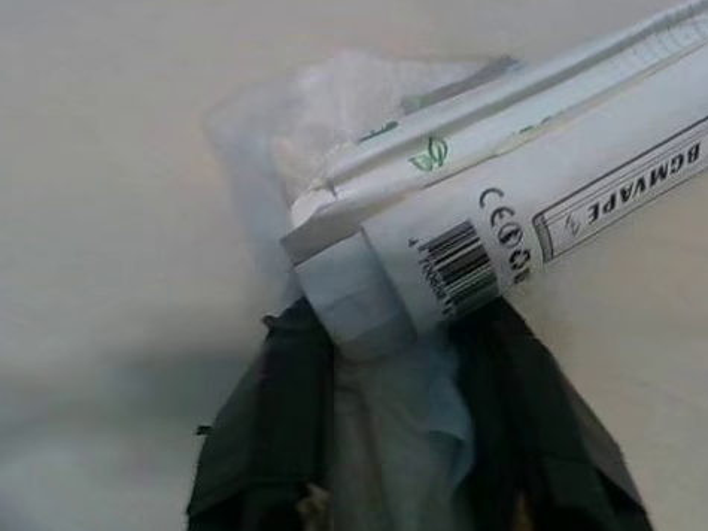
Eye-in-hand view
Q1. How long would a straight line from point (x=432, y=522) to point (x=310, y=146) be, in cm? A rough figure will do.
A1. 7 cm

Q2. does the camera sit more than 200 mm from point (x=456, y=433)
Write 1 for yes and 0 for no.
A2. 0

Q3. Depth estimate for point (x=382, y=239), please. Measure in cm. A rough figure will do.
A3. I'd say 9 cm.

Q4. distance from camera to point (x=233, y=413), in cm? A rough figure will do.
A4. I'd say 8 cm.

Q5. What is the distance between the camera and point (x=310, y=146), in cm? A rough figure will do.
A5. Maybe 12 cm.

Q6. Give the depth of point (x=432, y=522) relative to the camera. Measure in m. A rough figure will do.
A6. It's about 0.08 m away.

